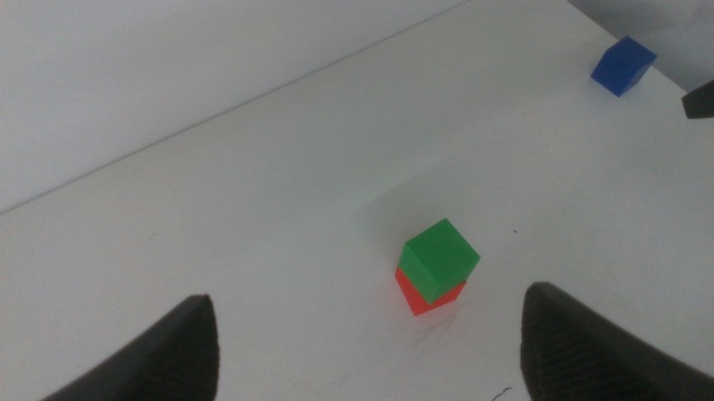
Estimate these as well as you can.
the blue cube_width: 6 cm
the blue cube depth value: 70 cm
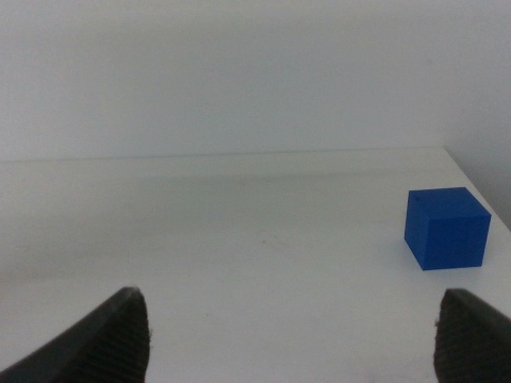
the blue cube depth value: 38 cm
